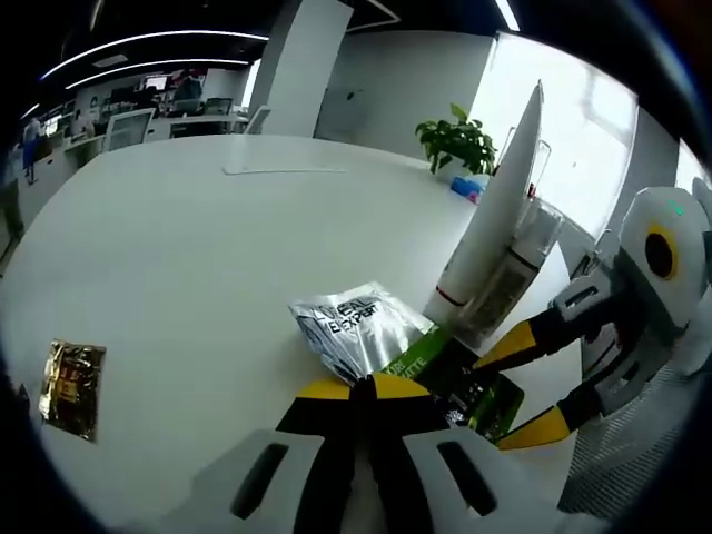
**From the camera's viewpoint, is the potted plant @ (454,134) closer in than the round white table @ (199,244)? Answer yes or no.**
no

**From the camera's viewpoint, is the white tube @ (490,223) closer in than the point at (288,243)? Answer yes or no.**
yes

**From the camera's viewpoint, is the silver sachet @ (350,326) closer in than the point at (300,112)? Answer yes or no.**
yes

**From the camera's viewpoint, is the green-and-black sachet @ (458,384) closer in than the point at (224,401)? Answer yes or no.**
no

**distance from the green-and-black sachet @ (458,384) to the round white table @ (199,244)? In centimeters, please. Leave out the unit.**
23.8

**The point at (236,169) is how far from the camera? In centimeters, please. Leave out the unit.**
37.0

